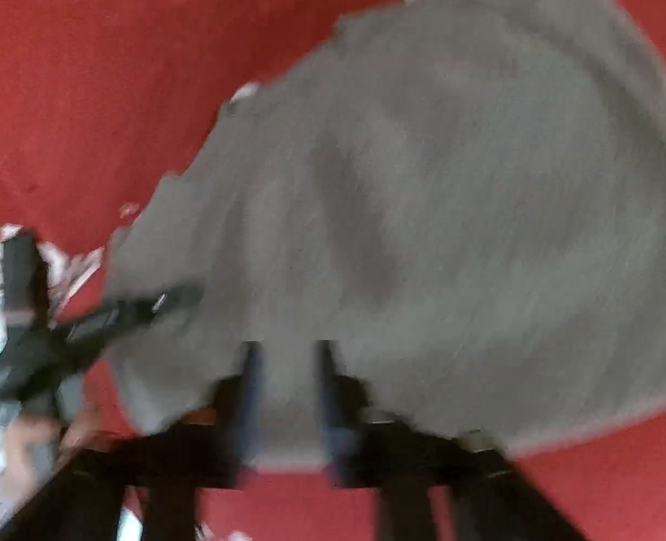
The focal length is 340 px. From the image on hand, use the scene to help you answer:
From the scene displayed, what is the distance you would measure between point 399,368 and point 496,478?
3.60 inches

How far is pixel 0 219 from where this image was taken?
0.32 m

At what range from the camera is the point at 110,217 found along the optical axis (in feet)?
1.29

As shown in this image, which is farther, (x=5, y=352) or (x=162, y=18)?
(x=162, y=18)

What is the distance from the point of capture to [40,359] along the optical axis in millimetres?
128

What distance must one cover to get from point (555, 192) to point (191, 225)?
0.27m

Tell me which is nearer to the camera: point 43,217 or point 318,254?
point 318,254

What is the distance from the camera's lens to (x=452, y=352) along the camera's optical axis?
142 mm

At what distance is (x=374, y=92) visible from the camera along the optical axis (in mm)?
187

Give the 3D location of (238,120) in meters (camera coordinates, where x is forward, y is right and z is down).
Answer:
(0.259, -0.078, -0.129)

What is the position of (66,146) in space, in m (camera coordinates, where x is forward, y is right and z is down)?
(0.243, -0.268, -0.129)

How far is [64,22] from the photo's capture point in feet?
0.44

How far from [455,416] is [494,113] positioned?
0.486 ft

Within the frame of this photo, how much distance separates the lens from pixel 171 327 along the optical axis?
0.795 ft

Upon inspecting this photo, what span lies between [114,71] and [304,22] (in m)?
0.16

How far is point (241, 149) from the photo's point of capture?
9.88 inches

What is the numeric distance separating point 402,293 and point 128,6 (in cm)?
26.2

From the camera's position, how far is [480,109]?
14.9 cm

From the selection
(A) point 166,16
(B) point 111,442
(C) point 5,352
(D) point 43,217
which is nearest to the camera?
(B) point 111,442

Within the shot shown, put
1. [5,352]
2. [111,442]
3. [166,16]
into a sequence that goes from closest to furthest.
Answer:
[111,442]
[5,352]
[166,16]

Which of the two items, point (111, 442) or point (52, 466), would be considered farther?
point (52, 466)

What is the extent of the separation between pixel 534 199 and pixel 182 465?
0.16 metres

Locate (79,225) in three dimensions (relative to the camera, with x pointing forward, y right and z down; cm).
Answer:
(38.3, -36.7, -6.7)
